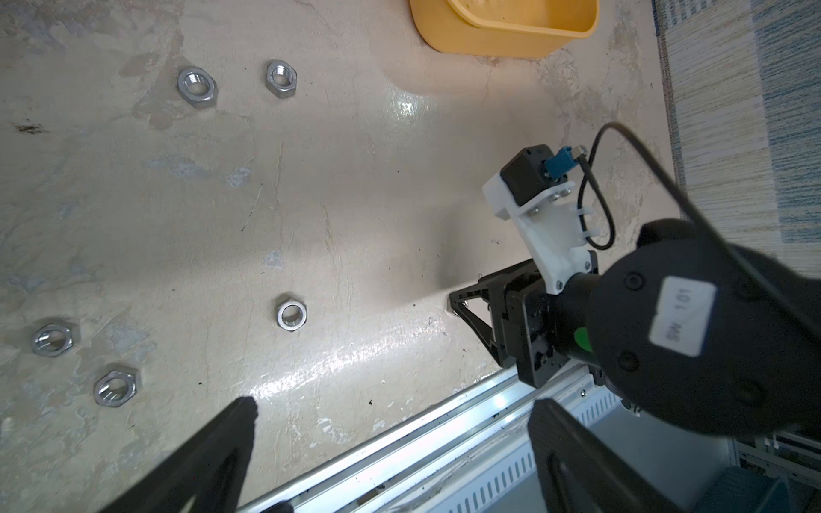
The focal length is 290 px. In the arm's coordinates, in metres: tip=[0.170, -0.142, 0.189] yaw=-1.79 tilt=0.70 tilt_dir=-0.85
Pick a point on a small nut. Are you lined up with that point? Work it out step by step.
Small nut: pixel (115, 387)
Spot straight below the gripper: (309, 326)
Gap right in the image ≈ -0.127 m
Gap up in the image ≈ -0.030 m
Image right, in the arm's axes = (cos(yaw), sin(yaw)) = (cos(-1.79), sin(-1.79)) = (-0.217, -0.976)
Image up, in the arm's axes = (-sin(yaw), cos(yaw)) = (0.976, -0.217)
Move = gap right * image right + gap up * image up = -0.127 * (-0.217, -0.976) + (-0.030) * (0.976, -0.217) = (-0.002, 0.130) m
Goal = tip + move = (0.170, -0.142) + (-0.002, 0.130) = (0.168, -0.012) m
Distance to move = sqrt((-0.002)^2 + 0.130^2) = 0.130 m
Lined up (within 0.02 m)? 0.130 >= 0.02, so no
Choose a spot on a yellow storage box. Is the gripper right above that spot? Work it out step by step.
Yellow storage box: pixel (526, 29)
Spot straight below the gripper: (309, 326)
Gap right in the image ≈ 0.191 m
Gap up in the image ≈ 0.271 m
Image right, in the arm's axes = (cos(yaw), sin(yaw)) = (cos(-1.79), sin(-1.79)) = (-0.217, -0.976)
Image up, in the arm's axes = (-sin(yaw), cos(yaw)) = (0.976, -0.217)
Move = gap right * image right + gap up * image up = 0.191 * (-0.217, -0.976) + 0.271 * (0.976, -0.217) = (0.223, -0.245) m
Goal = tip + move = (0.170, -0.142) + (0.223, -0.245) = (0.393, -0.387) m
Distance to move = sqrt(0.223^2 + (-0.245)^2) = 0.331 m
Lined up (within 0.02 m)? 0.331 >= 0.02, so no
